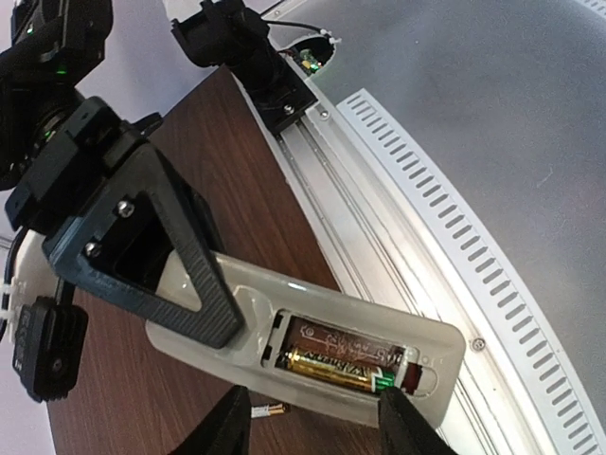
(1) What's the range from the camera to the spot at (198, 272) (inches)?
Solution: 4.3in
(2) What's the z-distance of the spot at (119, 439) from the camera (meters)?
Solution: 0.331m
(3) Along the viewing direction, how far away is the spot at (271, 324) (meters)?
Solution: 0.114m
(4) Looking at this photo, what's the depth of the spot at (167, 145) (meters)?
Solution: 0.476m
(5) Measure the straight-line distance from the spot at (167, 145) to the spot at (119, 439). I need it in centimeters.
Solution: 46.0cm
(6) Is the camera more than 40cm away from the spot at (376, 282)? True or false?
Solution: false
